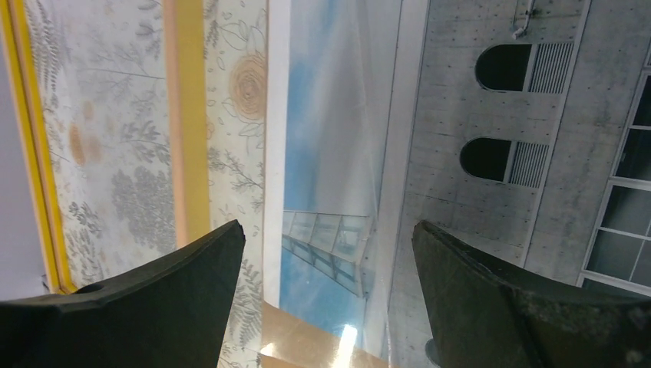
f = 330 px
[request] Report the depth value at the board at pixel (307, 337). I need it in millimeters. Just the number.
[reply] 212
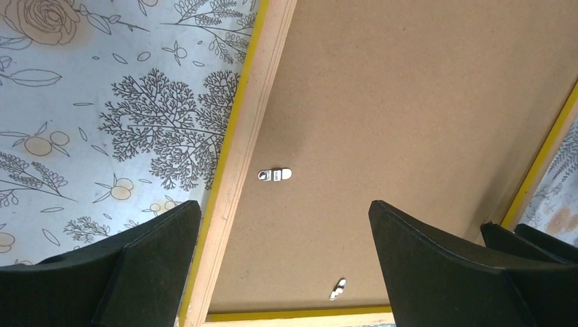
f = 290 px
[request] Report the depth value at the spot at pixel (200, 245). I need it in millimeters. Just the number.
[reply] 199
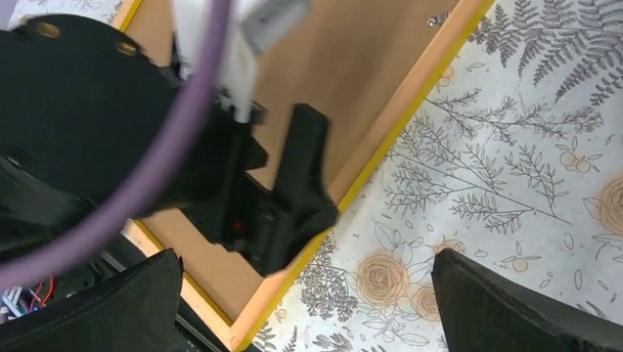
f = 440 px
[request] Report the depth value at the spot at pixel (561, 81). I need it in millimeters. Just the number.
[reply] 303
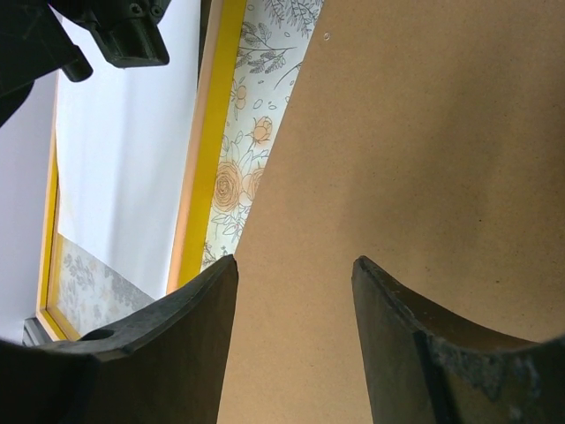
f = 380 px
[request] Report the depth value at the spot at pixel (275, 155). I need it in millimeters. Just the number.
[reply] 259
